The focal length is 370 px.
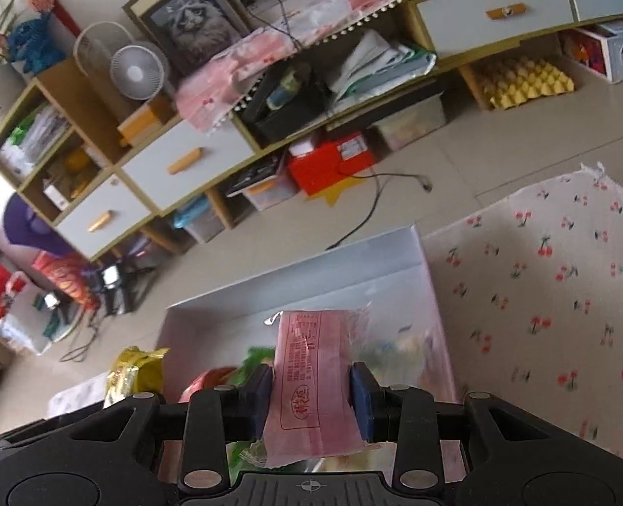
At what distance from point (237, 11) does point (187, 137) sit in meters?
0.428

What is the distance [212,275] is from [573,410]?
1.012 m

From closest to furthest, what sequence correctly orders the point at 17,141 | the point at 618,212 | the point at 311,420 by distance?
the point at 311,420
the point at 618,212
the point at 17,141

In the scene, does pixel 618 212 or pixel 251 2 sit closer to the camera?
pixel 618 212

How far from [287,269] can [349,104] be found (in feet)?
2.275

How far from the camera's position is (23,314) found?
1338mm

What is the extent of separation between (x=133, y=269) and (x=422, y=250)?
4.054ft

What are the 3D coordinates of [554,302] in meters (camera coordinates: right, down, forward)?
(0.165, 0.030, 0.210)

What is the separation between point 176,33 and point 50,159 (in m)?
0.581

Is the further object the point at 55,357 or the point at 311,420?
the point at 55,357

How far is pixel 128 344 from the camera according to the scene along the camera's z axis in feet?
3.483

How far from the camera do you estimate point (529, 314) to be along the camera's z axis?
0.216 metres

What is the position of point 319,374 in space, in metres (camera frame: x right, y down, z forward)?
(0.003, 0.043, 0.125)

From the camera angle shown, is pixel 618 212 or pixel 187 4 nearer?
pixel 618 212

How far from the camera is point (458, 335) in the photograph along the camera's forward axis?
0.771ft

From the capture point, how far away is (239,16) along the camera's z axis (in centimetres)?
92.6

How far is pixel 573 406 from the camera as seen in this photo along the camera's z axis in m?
0.161

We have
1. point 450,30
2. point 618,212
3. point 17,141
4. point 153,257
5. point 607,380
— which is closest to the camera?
point 607,380

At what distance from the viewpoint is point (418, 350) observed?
0.656 ft

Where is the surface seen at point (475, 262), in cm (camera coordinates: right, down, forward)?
(12.7, 0.6, 26.6)

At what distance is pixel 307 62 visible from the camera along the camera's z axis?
2.901ft

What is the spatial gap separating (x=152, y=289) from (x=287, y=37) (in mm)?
923

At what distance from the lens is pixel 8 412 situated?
4.425 feet
